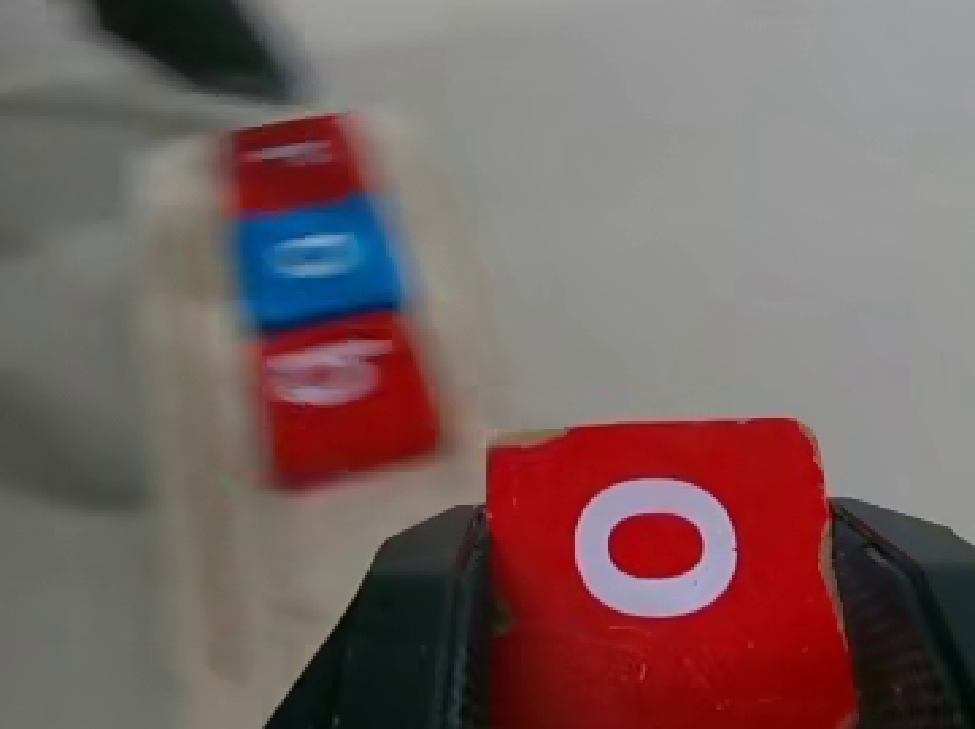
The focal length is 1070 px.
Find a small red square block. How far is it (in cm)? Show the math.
Position in the image: (668, 638)
Edge pixels: (499, 604), (836, 592)
Size in pixels = √((836 − 499)² + (604 − 592)²) = 337 px
Actual size ≈ 2.8 cm
Distance from the camera = focal length × actual size ÷ size in pixels = 1070 × 2.8 ÷ 337 = 8.9 cm
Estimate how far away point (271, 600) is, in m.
0.172
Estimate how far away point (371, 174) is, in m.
0.229
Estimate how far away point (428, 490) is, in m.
0.186
